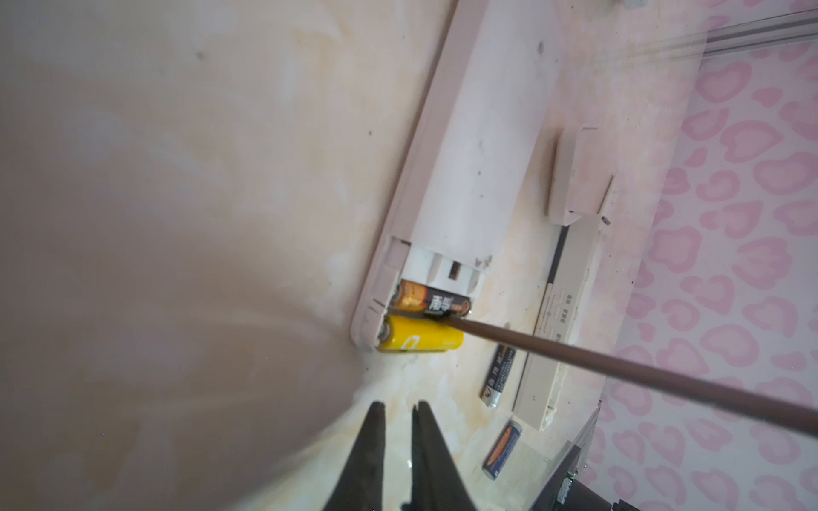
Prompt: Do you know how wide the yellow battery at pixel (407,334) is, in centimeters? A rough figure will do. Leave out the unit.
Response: 1

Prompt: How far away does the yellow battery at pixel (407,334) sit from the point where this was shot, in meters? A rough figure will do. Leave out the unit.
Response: 0.09

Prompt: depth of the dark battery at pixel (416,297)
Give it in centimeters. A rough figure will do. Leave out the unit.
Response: 9

